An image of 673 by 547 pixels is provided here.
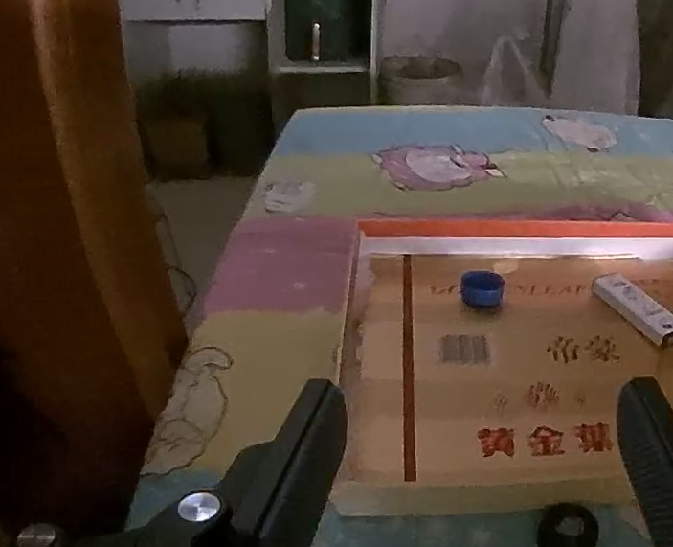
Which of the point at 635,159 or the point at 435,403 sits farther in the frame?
the point at 635,159

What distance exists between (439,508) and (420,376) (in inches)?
3.70

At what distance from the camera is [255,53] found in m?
1.98

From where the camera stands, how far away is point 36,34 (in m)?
0.21

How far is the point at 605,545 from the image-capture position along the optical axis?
244 millimetres

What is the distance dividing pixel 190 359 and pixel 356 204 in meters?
0.23

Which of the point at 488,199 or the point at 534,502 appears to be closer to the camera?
the point at 534,502

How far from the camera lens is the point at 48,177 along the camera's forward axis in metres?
0.24

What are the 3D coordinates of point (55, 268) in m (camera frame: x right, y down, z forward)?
(-0.135, 0.000, 0.256)

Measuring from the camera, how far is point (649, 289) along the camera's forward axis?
0.39 m

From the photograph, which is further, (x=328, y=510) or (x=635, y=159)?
(x=635, y=159)

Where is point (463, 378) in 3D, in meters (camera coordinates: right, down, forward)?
(0.074, 0.063, 0.341)

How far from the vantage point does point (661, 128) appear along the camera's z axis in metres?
0.65

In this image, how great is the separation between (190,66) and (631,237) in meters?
1.91

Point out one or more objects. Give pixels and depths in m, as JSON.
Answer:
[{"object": "black cap", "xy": [567, 534], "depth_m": 0.244}]

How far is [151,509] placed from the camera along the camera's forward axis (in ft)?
0.94

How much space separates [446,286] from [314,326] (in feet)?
0.33

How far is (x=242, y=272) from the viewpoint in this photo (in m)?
0.45
